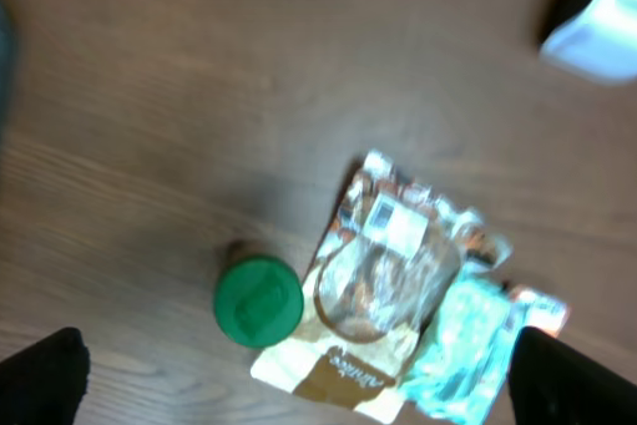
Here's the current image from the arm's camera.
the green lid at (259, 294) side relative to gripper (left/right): Left.
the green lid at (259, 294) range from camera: 29.1cm.
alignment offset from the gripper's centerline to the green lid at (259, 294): 1.2cm left and 11.1cm down.
